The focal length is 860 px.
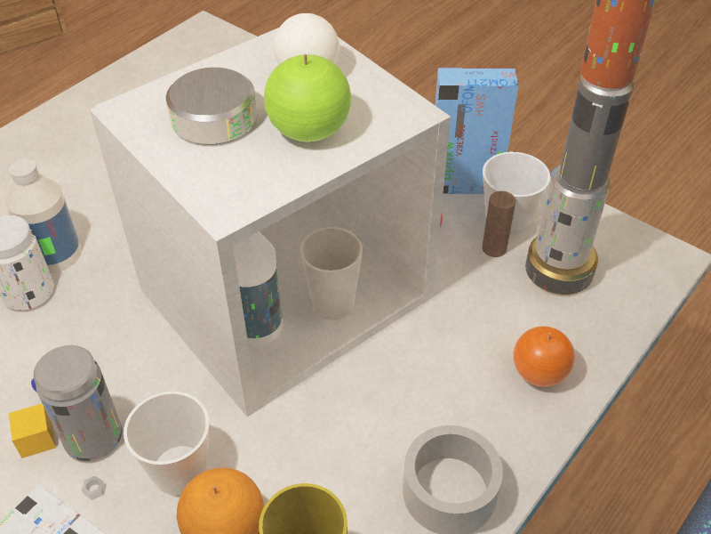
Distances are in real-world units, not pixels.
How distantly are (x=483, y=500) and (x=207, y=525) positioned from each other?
26.0cm

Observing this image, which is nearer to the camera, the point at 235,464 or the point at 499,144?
the point at 235,464

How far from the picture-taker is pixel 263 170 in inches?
31.37

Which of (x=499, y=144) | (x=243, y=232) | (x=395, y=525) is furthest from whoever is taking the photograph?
(x=499, y=144)

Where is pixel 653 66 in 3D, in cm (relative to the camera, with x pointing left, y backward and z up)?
(-88.4, -254.3, 59.4)

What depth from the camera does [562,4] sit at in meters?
2.774

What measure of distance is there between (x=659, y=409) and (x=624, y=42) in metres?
1.118

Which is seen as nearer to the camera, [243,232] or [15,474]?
[243,232]

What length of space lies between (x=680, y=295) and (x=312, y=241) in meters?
0.459

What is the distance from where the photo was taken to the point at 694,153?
2275 mm

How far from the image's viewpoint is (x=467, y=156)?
1.128m

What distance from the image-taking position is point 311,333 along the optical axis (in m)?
0.997

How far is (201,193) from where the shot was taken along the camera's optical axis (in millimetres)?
776

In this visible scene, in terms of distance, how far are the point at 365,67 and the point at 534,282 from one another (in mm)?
348

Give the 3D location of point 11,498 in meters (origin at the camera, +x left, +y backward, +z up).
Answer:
(0.350, -0.874, -0.236)

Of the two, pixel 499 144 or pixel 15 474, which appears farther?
pixel 499 144

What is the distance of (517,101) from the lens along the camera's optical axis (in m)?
2.431

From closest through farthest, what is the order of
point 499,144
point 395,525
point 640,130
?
1. point 395,525
2. point 499,144
3. point 640,130

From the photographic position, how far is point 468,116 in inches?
42.50

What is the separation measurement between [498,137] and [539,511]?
80.2 cm

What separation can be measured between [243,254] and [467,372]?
292 mm

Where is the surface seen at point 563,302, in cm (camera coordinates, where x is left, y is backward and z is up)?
(-25.3, -104.8, -4.3)

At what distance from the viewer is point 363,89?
2.890 ft
